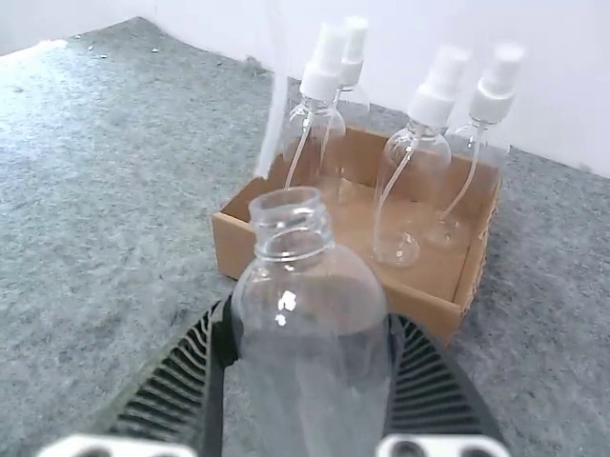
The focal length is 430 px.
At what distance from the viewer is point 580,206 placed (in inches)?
14.99

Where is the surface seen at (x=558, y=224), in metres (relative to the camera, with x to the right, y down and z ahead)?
(0.203, -0.004, 0.360)

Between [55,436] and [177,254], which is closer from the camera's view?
[55,436]

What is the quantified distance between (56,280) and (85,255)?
0.084ft

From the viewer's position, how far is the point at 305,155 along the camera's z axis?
0.959 feet

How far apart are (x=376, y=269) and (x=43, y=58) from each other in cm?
54.9

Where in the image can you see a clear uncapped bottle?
[308, 285]

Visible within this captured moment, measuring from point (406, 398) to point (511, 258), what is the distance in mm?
271

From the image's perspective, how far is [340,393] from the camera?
0.117 m

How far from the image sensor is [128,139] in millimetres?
426

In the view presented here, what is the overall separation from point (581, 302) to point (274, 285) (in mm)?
272

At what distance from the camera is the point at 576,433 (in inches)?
9.00

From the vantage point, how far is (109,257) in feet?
1.007

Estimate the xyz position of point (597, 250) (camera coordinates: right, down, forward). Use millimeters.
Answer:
(221, 17, 337)

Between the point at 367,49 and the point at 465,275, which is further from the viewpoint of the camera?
the point at 367,49

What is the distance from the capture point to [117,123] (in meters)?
0.451

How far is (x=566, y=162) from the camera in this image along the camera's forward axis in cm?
43.4

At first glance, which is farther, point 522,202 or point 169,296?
point 522,202
